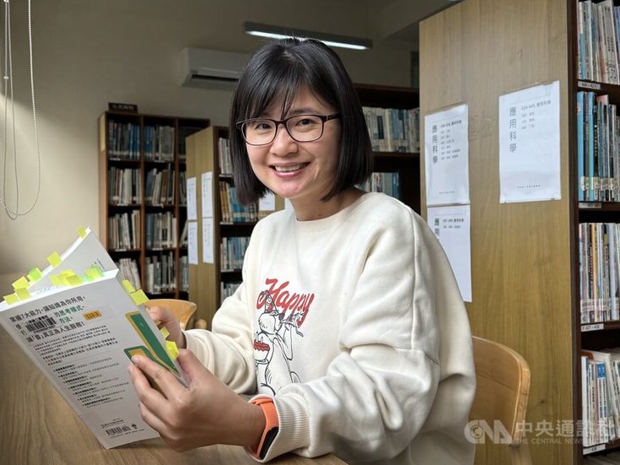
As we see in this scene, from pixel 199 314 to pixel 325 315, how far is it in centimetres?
402

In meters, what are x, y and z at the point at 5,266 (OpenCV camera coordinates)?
(-2.88, 0.32, 5.56)

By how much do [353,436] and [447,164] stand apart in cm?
179

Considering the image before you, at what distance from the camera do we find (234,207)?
15.7ft

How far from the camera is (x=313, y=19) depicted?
7.14 m

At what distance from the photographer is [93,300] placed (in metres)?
0.65

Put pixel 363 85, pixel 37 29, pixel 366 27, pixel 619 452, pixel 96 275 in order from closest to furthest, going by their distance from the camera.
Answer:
pixel 96 275
pixel 619 452
pixel 363 85
pixel 37 29
pixel 366 27

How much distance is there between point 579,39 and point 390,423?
167cm

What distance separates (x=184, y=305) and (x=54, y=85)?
4.38 m

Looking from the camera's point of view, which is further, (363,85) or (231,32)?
(231,32)

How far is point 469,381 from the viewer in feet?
3.21

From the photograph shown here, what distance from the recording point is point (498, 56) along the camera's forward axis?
86.1 inches

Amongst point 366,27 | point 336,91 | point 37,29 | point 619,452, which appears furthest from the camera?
point 366,27

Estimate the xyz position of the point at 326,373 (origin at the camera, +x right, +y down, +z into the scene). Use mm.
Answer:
(29, 251, 1044)

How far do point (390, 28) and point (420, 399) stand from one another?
276 inches

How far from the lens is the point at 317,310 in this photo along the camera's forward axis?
1.04 meters

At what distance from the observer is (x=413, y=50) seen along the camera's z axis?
7652 millimetres

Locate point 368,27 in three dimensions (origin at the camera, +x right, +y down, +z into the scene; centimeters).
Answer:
(75, -263, 744)

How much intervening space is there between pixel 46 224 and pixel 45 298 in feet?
18.5

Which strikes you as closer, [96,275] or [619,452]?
[96,275]

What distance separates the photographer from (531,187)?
6.70 ft

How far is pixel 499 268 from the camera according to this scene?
2184 millimetres
